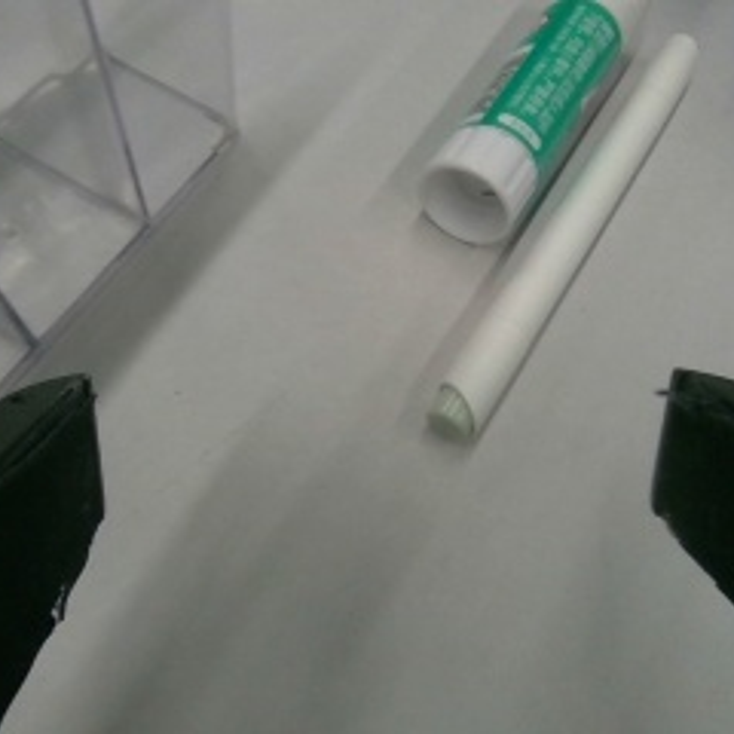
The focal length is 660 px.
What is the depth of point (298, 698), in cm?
12.5
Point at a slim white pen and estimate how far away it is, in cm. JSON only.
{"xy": [521, 307], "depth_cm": 15.3}
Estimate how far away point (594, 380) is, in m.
0.16
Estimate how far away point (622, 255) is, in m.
0.17
